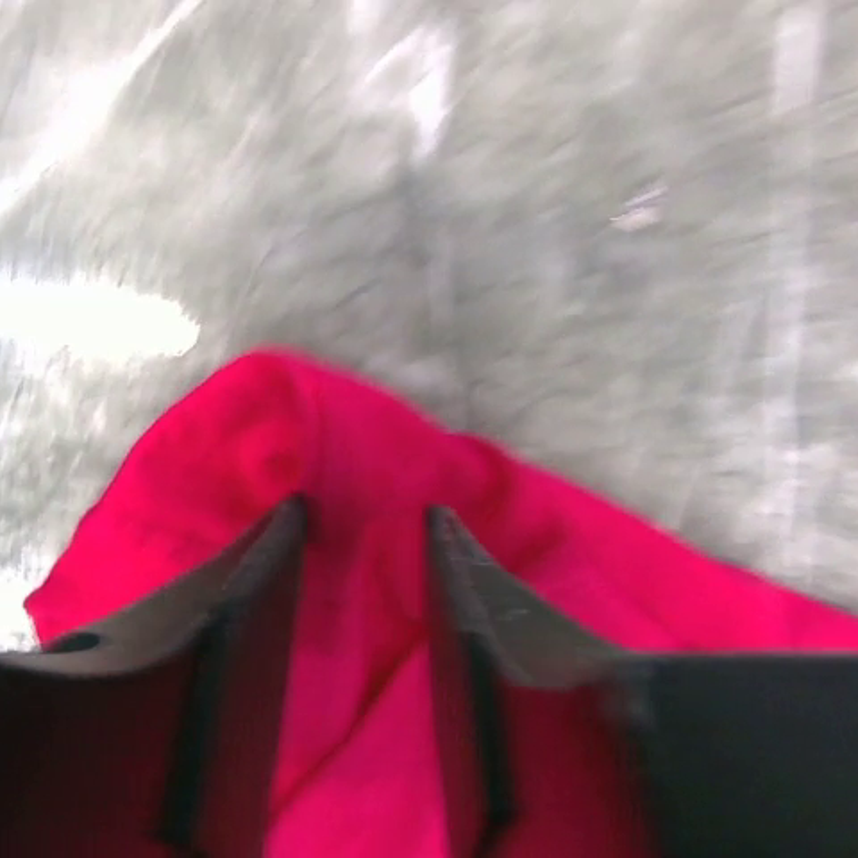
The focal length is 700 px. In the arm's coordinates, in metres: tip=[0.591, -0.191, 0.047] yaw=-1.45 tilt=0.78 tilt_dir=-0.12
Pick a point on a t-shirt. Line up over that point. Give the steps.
T-shirt: at (249, 429)
Where the gripper would land: (358, 510)
Offset right in the image ~ -0.023 m
Offset up in the image ~ 0.018 m
Image right, in the arm's axes = (cos(yaw), sin(yaw)) = (cos(-1.45), sin(-1.45)) = (0.121, -0.993)
Image up, in the arm's axes = (-sin(yaw), cos(yaw)) = (0.993, 0.121)
Move = offset right * image right + offset up * image up = -0.023 * (0.121, -0.993) + 0.018 * (0.993, 0.121) = (0.015, 0.025) m
Goal = tip + move = (0.591, -0.191) + (0.015, 0.025) = (0.606, -0.166) m
Distance to move = sqrt(0.015**2 + 0.025**2) = 0.029 m
Already lined up (within 0.02 m)? 0.029 >= 0.02, so no
